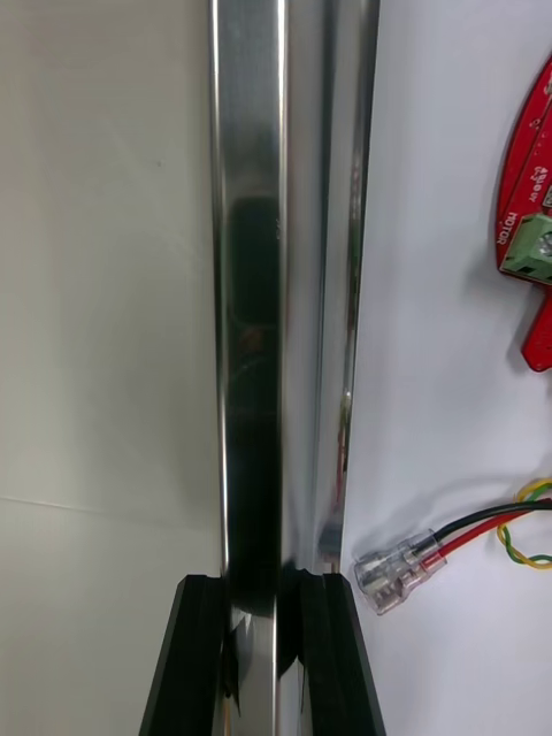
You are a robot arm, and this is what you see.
Query: What is the depth value of pixel (106,370)?
Result: 109 mm from the camera.
Query: Measure pixel (475,329) to pixel (81,524), straight line.
Result: Close to 111 mm.
Query: camera to pixel (396,376) distance pls
Result: Around 99 mm.
Query: From the camera's viewpoint, is pixel (403,436) closer in than pixel (81,524)?
Result: yes
